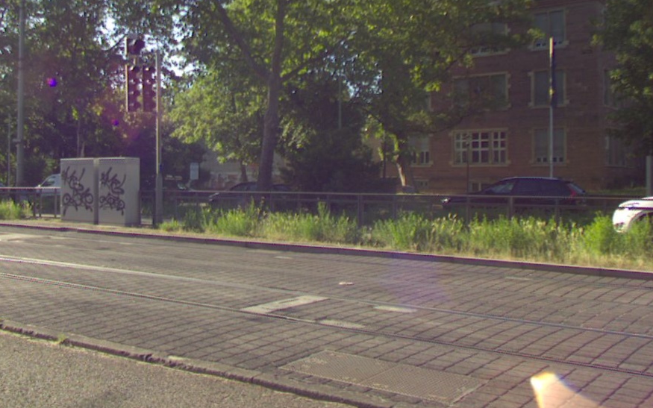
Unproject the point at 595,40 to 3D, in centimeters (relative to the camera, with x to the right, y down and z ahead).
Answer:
(1604, -980, 4924)

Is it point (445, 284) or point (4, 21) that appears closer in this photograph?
point (445, 284)

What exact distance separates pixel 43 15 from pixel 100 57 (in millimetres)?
5242

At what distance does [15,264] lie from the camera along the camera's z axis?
1009cm

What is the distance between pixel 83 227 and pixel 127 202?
166cm

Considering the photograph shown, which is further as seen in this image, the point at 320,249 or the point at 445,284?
the point at 320,249

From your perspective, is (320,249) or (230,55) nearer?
(320,249)

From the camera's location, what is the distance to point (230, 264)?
10.8 metres

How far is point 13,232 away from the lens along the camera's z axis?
16.4m

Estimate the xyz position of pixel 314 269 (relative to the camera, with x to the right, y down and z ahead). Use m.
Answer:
(-0.19, 0.87, 10.40)

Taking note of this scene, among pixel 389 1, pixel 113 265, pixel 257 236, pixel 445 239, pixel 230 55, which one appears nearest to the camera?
pixel 113 265

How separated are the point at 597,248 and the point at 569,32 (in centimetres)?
4949

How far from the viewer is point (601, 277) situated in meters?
10.6

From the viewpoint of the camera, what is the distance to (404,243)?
1274 centimetres

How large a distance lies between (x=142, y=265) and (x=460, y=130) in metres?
53.5

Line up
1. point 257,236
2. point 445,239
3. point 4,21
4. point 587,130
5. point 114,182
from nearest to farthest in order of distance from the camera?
1. point 445,239
2. point 257,236
3. point 114,182
4. point 4,21
5. point 587,130

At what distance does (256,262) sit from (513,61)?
51980 millimetres

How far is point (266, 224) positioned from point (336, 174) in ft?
31.7

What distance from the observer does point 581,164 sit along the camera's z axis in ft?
189

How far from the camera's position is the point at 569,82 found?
57919mm

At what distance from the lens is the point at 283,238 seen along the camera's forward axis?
14.3m

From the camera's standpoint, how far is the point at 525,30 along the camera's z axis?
194 ft

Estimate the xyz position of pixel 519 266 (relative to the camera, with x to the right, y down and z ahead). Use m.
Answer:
(2.63, 0.84, 11.31)
